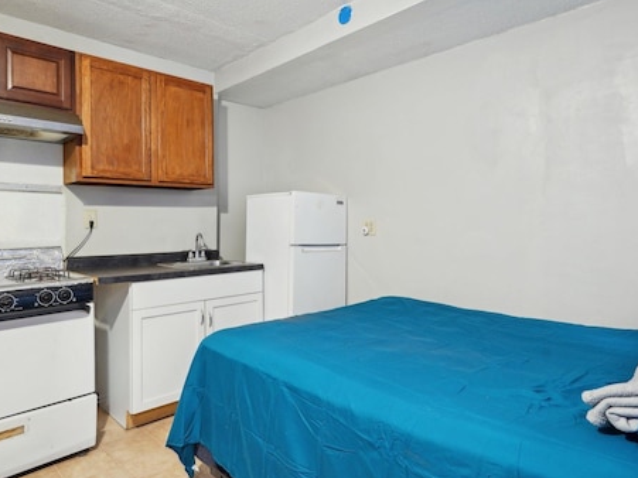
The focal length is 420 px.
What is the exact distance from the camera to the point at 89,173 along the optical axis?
2689mm

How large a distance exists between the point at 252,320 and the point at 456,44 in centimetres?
236

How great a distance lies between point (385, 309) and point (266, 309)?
110 cm

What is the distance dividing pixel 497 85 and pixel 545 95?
0.29 m

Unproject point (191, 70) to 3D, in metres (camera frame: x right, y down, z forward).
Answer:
(-1.06, -1.41, 3.54)

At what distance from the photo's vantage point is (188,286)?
9.24ft

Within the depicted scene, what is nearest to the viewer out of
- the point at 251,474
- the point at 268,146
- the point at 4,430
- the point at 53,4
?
the point at 251,474

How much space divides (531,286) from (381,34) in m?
1.72

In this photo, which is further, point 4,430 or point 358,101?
point 358,101

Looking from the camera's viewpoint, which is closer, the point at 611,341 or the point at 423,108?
the point at 611,341

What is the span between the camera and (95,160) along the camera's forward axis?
2.71 m

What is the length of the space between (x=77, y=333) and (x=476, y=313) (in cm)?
221

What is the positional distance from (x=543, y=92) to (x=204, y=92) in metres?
2.36

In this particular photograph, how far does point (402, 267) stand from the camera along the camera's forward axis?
3072 mm

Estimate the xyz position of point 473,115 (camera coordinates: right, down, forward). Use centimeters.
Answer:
(97, -78, 265)

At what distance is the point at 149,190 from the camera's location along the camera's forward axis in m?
3.33

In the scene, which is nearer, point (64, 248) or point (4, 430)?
point (4, 430)

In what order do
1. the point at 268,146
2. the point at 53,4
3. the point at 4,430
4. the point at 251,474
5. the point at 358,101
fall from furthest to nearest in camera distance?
1. the point at 268,146
2. the point at 358,101
3. the point at 53,4
4. the point at 4,430
5. the point at 251,474

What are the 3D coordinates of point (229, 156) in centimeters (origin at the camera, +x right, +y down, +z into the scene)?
(-83, -77, 394)

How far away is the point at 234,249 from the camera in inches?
157

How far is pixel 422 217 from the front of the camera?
294 centimetres

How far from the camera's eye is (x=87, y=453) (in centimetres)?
236

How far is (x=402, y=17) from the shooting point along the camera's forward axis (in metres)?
2.29
